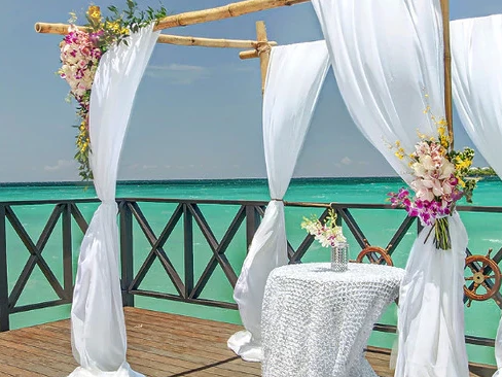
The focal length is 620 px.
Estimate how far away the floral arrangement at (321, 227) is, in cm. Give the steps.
Endpoints: (326, 208), (340, 246)
Real size ≈ 24.5 cm
Apparent size = √((340 − 326)² + (246 − 208)²) = 40 px
Distance = focal length × real size ÷ apparent size = 620 × 24.5 ÷ 40 = 379.8 cm
